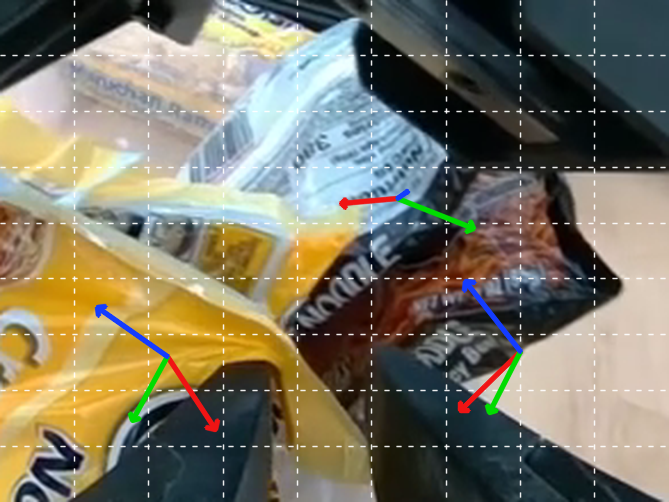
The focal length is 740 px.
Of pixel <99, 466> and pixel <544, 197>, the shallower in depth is pixel <99, 466>.
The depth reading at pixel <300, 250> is 15.7cm.
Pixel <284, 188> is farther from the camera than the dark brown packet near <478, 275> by 3.4cm.
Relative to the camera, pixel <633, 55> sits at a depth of 8.1cm.
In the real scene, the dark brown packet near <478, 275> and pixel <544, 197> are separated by 2.1cm, point to point.
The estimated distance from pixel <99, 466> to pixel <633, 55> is 8.2cm.
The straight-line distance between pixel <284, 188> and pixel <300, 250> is 4.4cm.
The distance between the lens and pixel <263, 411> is 8.5cm.
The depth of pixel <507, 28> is 9.8cm.
